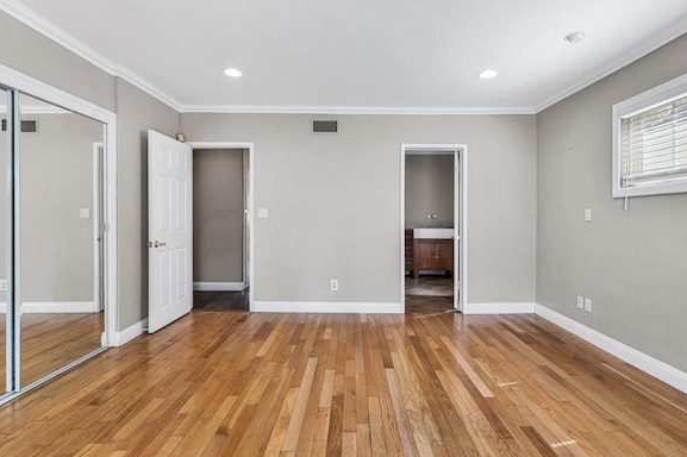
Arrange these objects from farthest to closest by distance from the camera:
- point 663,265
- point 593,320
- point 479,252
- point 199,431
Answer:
point 479,252 → point 593,320 → point 663,265 → point 199,431

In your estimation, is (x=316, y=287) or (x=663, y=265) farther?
(x=316, y=287)

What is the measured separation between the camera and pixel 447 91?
3.55 metres

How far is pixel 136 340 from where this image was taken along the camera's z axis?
3.35 meters

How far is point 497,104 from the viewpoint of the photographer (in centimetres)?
394

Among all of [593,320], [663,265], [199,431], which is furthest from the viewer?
[593,320]

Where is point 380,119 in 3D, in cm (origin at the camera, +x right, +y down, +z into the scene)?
(47, -137, 421)

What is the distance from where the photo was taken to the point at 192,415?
2.09 metres

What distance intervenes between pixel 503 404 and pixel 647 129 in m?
2.43

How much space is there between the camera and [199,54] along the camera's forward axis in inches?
112

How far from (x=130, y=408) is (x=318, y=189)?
2.84m

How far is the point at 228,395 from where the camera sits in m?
2.32

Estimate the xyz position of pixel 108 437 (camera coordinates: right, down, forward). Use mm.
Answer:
(-1277, 1140, 1902)

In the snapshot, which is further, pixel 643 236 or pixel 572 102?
pixel 572 102

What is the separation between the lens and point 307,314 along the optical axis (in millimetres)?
4196

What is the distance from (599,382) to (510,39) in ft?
8.62

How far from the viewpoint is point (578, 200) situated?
11.1 feet

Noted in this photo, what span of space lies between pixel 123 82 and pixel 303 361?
10.1ft

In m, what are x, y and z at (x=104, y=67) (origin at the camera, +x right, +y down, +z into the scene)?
(-2.11, -1.43, 3.05)

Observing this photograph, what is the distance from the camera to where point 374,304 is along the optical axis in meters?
4.25

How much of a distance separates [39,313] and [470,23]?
387cm

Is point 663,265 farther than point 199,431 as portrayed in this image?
Yes

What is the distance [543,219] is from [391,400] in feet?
9.88
